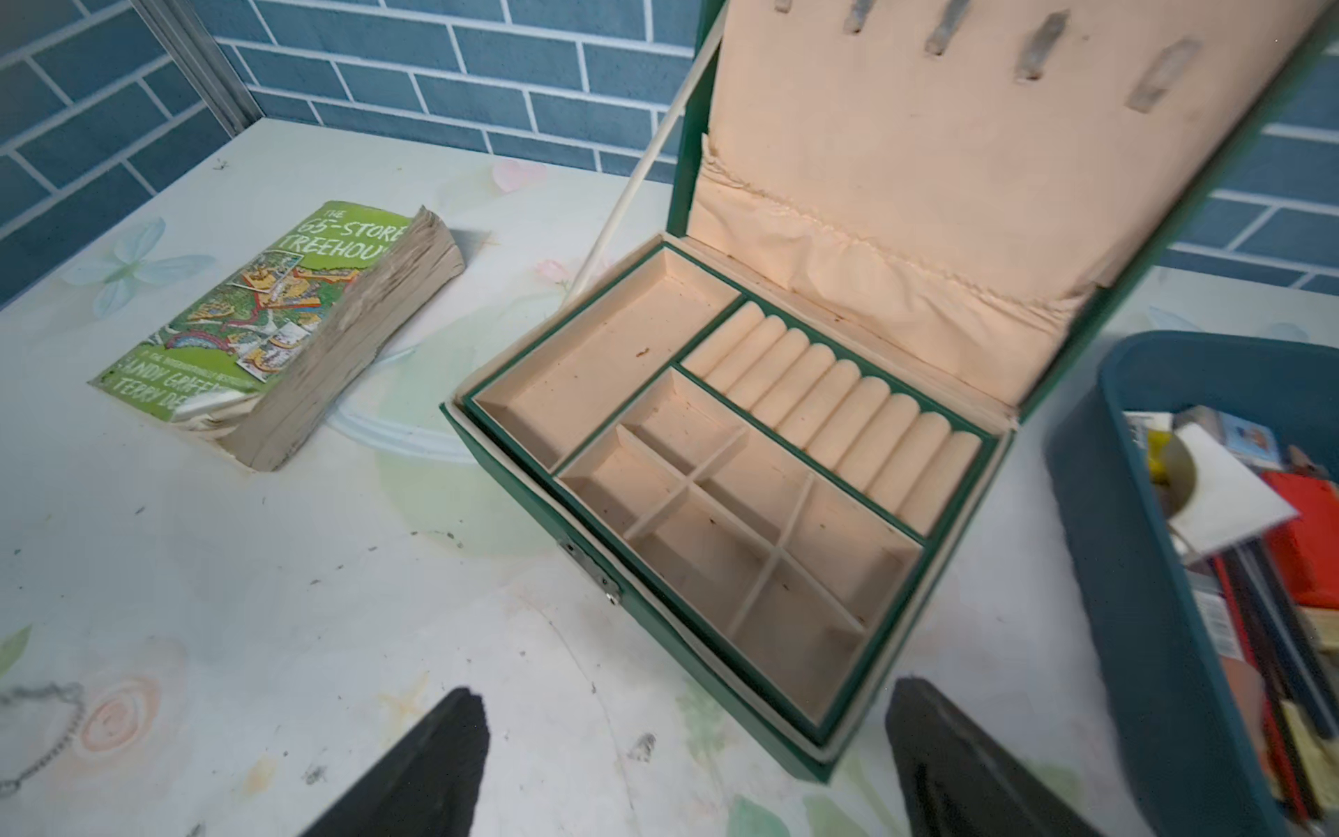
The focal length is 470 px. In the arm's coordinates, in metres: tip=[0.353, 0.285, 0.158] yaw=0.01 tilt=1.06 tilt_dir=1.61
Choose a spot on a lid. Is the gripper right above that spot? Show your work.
Lid: pixel (941, 193)
Spot straight below the gripper: (690, 743)
Gap right in the image ≈ 0.124 m
Gap up in the image ≈ 0.208 m
Image right, in the arm's axes = (cos(yaw), sin(yaw)) = (cos(0.01), sin(0.01)) = (1.000, 0.010)
Image up, in the arm's axes = (-sin(yaw), cos(yaw)) = (-0.010, 1.000)
Move = gap right × image right + gap up × image up = 0.124 × (1.000, 0.010) + 0.208 × (-0.010, 1.000) = (0.122, 0.209) m
Goal = tip + move = (0.353, 0.285) + (0.122, 0.209) = (0.475, 0.494) m
Length of the move = √(0.122² + 0.209²) = 0.242 m
Lined up (within 0.02 m)? 0.242 ≥ 0.02, so no
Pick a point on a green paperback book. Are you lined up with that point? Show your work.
Green paperback book: pixel (225, 347)
Spot straight below the gripper: (690, 743)
Gap right in the image ≈ -0.299 m
Gap up in the image ≈ 0.198 m
Image right, in the arm's axes = (cos(yaw), sin(yaw)) = (cos(0.01), sin(0.01)) = (1.000, 0.010)
Image up, in the arm's axes = (-sin(yaw), cos(yaw)) = (-0.010, 1.000)
Move = gap right × image right + gap up × image up = -0.299 × (1.000, 0.010) + 0.198 × (-0.010, 1.000) = (-0.301, 0.195) m
Goal = tip + move = (0.353, 0.285) + (-0.301, 0.195) = (0.052, 0.480) m
Length of the move = √((-0.301)² + 0.195²) = 0.359 m
Lined up (within 0.02 m)? 0.359 ≥ 0.02, so no
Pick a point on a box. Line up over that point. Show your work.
Box: pixel (750, 423)
Spot straight below the gripper: (690, 743)
Gap right in the image ≈ 0.031 m
Gap up in the image ≈ 0.127 m
Image right, in the arm's axes = (cos(yaw), sin(yaw)) = (cos(0.01), sin(0.01)) = (1.000, 0.010)
Image up, in the arm's axes = (-sin(yaw), cos(yaw)) = (-0.010, 1.000)
Move = gap right × image right + gap up × image up = 0.031 × (1.000, 0.010) + 0.127 × (-0.010, 1.000) = (0.030, 0.127) m
Goal = tip + move = (0.353, 0.285) + (0.030, 0.127) = (0.383, 0.412) m
Length of the move = √(0.030² + 0.127²) = 0.130 m
Lined up to begin with (within 0.02 m)? 0.130 ≥ 0.02, so no
